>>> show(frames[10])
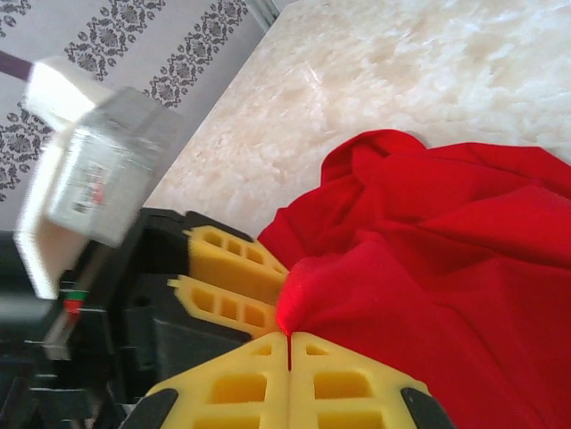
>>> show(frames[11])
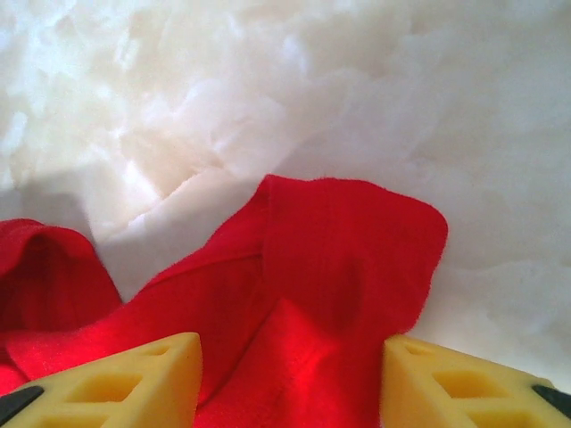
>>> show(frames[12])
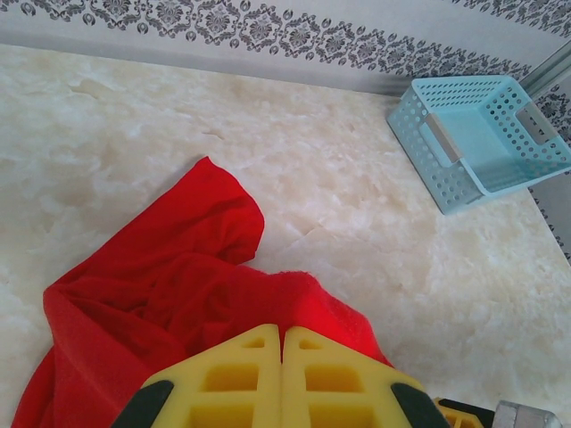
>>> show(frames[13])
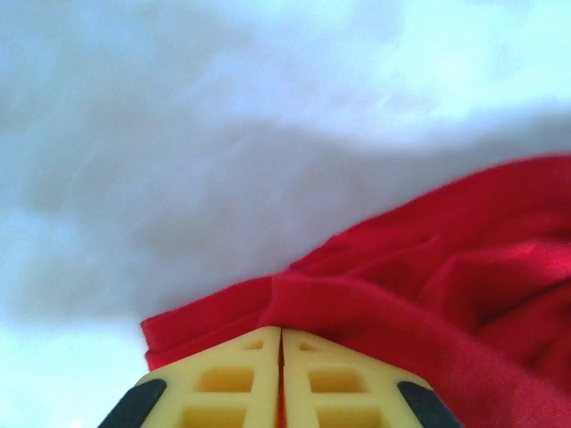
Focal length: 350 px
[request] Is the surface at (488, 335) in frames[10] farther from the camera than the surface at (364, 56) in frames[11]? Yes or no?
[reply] yes
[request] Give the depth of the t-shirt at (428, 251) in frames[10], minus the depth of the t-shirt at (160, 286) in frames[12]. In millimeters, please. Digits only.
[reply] -103
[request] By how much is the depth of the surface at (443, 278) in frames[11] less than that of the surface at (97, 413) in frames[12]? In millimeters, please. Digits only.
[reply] 142
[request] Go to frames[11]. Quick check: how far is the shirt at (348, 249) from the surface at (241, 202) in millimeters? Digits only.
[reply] 57
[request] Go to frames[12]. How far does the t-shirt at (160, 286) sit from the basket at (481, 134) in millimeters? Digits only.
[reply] 657
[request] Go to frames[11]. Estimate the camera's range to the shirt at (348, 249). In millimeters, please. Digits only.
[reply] 95
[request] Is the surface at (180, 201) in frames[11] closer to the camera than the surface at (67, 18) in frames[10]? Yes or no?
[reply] yes
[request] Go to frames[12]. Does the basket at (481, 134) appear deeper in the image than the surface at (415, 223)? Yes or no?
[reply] yes
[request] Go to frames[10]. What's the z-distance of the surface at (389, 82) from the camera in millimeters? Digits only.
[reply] 432
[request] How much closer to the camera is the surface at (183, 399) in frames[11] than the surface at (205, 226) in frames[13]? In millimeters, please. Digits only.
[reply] 41
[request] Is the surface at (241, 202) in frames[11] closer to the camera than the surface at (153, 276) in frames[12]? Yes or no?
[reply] yes
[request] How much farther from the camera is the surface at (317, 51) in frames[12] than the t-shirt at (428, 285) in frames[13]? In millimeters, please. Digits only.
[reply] 412
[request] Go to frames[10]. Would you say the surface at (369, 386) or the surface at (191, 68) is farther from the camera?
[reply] surface at (191, 68)
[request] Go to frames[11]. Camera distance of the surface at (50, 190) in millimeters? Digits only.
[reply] 174
